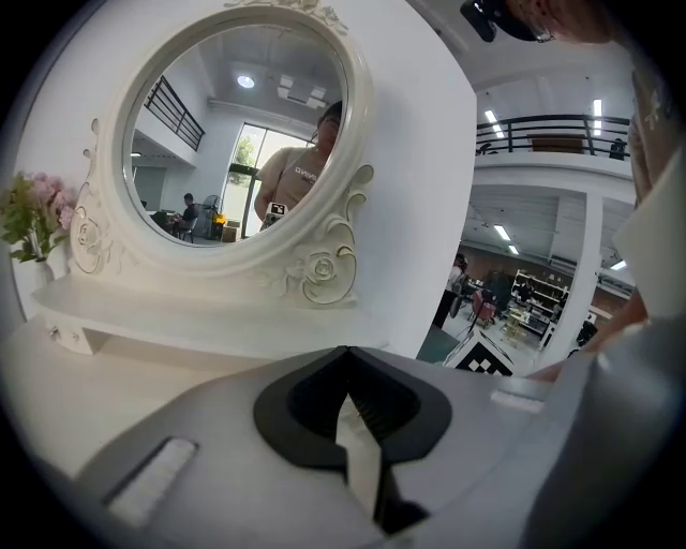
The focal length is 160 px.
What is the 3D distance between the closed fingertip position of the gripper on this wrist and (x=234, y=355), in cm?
18.0

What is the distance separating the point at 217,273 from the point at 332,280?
0.22 m

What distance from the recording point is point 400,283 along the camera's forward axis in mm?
506

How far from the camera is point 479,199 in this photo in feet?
7.85

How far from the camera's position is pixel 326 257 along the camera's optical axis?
1.029 ft

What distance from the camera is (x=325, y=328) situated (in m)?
0.29

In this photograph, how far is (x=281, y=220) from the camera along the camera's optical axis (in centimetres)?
26.2

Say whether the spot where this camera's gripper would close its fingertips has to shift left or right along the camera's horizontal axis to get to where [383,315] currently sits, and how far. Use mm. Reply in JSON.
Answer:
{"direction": "right", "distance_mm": 116}

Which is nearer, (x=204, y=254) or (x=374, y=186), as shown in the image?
(x=204, y=254)

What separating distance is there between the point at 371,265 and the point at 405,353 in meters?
0.53

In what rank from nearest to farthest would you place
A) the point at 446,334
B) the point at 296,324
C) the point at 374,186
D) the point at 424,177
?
the point at 296,324 < the point at 374,186 < the point at 424,177 < the point at 446,334

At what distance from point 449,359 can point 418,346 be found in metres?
0.69

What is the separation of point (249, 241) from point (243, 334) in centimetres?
15.0

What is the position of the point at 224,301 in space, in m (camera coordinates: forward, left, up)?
(0.263, 0.231, -0.061)

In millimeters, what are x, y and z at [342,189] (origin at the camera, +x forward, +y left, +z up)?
(284, 6, 152)

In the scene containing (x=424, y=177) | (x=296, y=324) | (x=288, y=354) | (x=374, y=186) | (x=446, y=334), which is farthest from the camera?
(x=446, y=334)

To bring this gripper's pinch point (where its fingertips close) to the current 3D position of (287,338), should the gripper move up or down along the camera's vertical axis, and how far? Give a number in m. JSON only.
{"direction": "down", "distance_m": 0.056}

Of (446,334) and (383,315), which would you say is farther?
(446,334)

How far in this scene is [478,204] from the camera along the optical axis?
260.4cm

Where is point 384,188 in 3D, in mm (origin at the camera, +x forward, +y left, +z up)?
(366, -95, 202)

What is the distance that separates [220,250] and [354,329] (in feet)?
0.94

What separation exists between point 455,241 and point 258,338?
2.483 ft

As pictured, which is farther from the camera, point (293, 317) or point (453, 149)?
point (453, 149)

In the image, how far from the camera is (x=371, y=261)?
0.42 meters

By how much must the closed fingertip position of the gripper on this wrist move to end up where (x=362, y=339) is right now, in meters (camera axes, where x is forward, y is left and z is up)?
(0.176, -0.024, -0.076)

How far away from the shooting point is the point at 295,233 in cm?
27.2

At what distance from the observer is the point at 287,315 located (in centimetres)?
29.7
